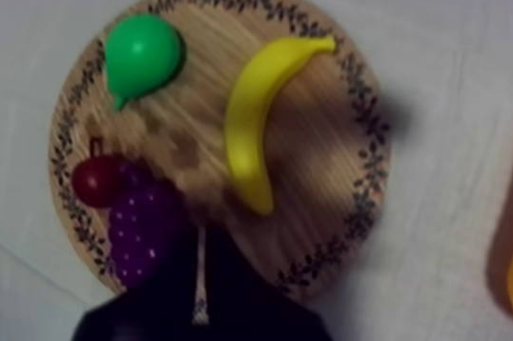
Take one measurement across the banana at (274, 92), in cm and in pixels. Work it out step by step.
Real span ≈ 12.8 cm
Edge pixels: (236, 193), (296, 37)
Span in pixels = sqrt((296 - 236)^2 + (193 - 37)^2) = 167 px
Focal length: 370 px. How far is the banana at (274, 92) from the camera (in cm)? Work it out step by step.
Distance from the camera = focal length * real span / span in pixels = 370 * 12.8 / 167 = 28.4 cm
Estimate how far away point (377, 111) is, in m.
0.263
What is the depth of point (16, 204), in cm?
36.3
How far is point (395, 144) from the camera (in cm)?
27.1
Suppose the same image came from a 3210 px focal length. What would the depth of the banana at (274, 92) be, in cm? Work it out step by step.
Distance from the camera = focal length * real span / span in pixels = 3210 * 12.8 / 167 = 246.0 cm
